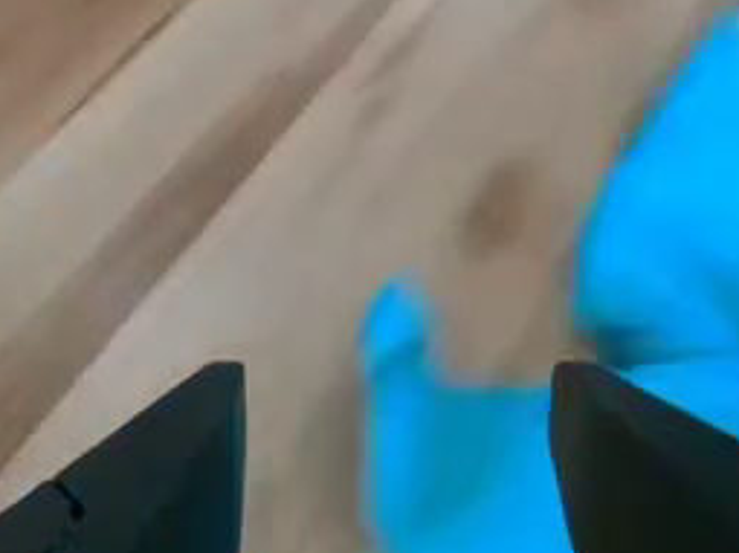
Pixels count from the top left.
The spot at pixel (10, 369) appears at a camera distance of 208 millimeters.
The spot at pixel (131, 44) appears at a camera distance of 245 millimeters.
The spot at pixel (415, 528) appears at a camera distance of 219 millimeters.
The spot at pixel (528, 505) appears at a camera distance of 228 millimeters.
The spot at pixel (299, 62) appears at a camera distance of 269 millimeters.
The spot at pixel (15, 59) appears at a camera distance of 229 millimeters.
